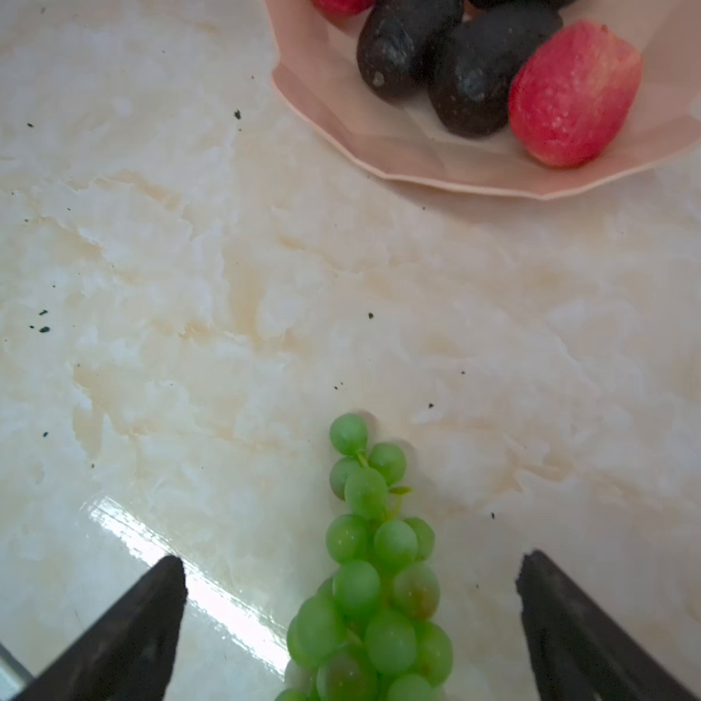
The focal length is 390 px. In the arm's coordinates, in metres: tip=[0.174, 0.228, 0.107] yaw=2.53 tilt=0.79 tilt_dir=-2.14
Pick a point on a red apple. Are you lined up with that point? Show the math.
Red apple: at (573, 91)
Going straight down, the gripper lands at: (352, 538)
Error right in the image ≈ 0.105 m
Error up in the image ≈ 0.179 m
Image right, in the arm's axes = (cos(yaw), sin(yaw)) = (cos(2.53), sin(2.53)) = (-0.819, 0.574)
Image up, in the arm's axes = (-sin(yaw), cos(yaw)) = (-0.574, -0.819)
Move = error right × image right + error up × image up = 0.105 × (-0.819, 0.574) + 0.179 × (-0.574, -0.819) = (-0.189, -0.086) m
Target = tip + move = (0.174, 0.228) + (-0.189, -0.086) = (-0.015, 0.142) m
Length of the move = √((-0.189)² + (-0.086)²) = 0.208 m
Lined up (within 0.02 m)? 0.208 ≥ 0.02, so no
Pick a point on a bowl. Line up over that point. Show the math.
Bowl: at (686, 35)
Going straight down, the gripper lands at: (352, 538)
Error right in the image ≈ 0.182 m
Error up in the image ≈ 0.232 m
Image right, in the arm's axes = (cos(yaw), sin(yaw)) = (cos(2.53), sin(2.53)) = (-0.819, 0.574)
Image up, in the arm's axes = (-sin(yaw), cos(yaw)) = (-0.574, -0.819)
Move = error right × image right + error up × image up = 0.182 × (-0.819, 0.574) + 0.232 × (-0.574, -0.819) = (-0.282, -0.086) m
Target = tip + move = (0.174, 0.228) + (-0.282, -0.086) = (-0.108, 0.142) m
Length of the move = √((-0.282)² + (-0.086)²) = 0.295 m
Already lined up (within 0.02 m)? 0.295 ≥ 0.02, so no
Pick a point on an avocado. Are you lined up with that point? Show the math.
Avocado: at (488, 47)
Going straight down, the gripper lands at: (352, 538)
Error right in the image ≈ 0.075 m
Error up in the image ≈ 0.224 m
Image right, in the arm's axes = (cos(yaw), sin(yaw)) = (cos(2.53), sin(2.53)) = (-0.819, 0.574)
Image up, in the arm's axes = (-sin(yaw), cos(yaw)) = (-0.574, -0.819)
Move = error right × image right + error up × image up = 0.075 × (-0.819, 0.574) + 0.224 × (-0.574, -0.819) = (-0.190, -0.140) m
Target = tip + move = (0.174, 0.228) + (-0.190, -0.140) = (-0.016, 0.088) m
Length of the move = √((-0.190)² + (-0.140)²) = 0.236 m
Lined up (within 0.02 m)? 0.236 ≥ 0.02, so no
